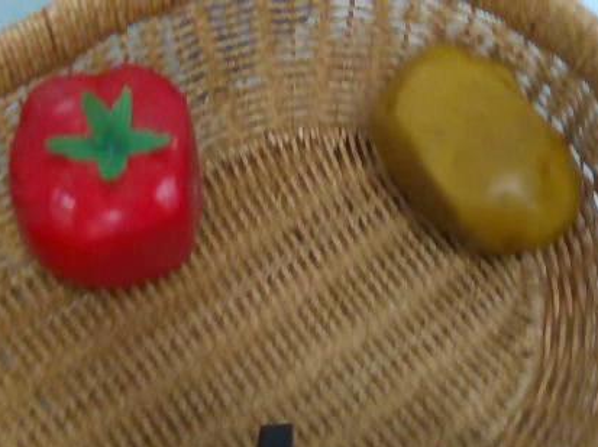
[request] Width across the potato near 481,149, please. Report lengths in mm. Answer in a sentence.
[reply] The estimated width of the potato near 481,149 is 63 mm.
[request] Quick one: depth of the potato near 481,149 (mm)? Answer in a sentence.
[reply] From the lens, the potato near 481,149 is about 328 mm away.
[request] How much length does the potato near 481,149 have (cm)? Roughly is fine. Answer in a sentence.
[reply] The real-world length of the potato near 481,149 comes to approximately 9 cm.
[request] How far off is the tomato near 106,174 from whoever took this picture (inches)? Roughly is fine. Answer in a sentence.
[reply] The estimated depth of the tomato near 106,174 from the camera is 12 in.
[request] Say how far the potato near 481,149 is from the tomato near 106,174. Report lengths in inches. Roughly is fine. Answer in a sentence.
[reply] The vector from the potato near 481,149 to the tomato near 106,174 has a length of 5 in.
